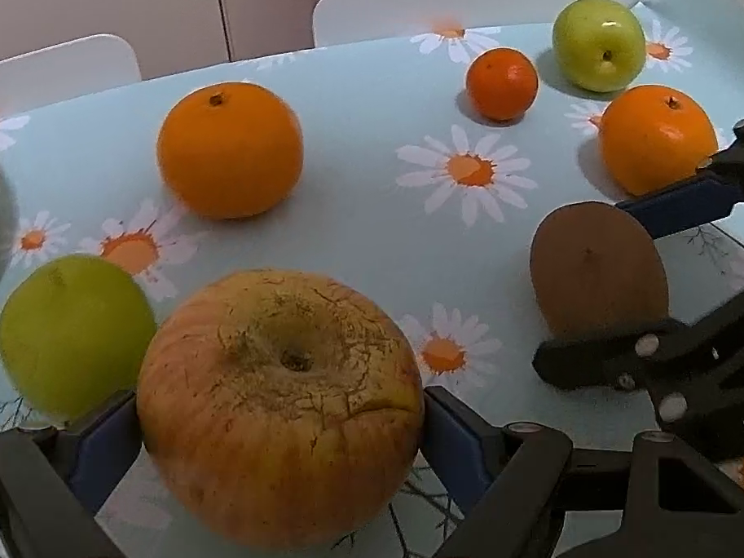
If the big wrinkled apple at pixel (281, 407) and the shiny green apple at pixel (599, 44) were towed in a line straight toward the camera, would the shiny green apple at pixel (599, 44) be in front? no
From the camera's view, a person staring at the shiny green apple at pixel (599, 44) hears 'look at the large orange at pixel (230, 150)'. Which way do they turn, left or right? left
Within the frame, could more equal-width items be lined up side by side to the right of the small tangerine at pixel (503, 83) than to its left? no
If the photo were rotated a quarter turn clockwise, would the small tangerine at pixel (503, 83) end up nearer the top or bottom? bottom
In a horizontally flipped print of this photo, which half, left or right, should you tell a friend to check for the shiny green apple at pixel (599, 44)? left
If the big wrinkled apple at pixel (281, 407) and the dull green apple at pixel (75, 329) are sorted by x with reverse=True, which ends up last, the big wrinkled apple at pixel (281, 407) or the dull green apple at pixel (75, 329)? the dull green apple
